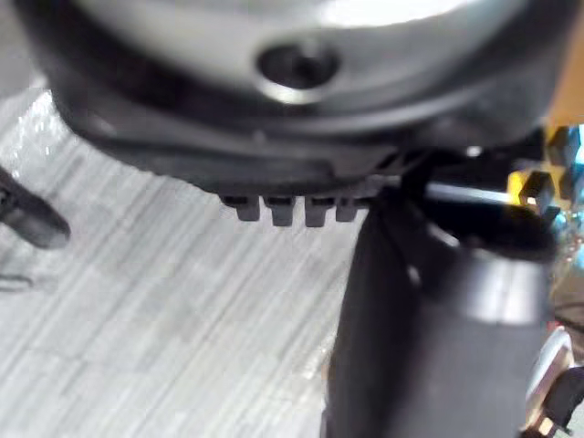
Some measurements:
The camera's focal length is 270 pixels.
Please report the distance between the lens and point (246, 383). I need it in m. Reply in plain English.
Seen from the camera, point (246, 383) lies at a depth of 0.962 metres.

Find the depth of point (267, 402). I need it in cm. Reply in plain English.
Seen from the camera, point (267, 402) lies at a depth of 107.3 centimetres.

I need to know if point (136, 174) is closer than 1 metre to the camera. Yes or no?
Yes

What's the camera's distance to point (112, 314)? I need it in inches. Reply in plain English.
The distance from the camera to point (112, 314) is 24.9 inches.

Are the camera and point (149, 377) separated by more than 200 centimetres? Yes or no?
No

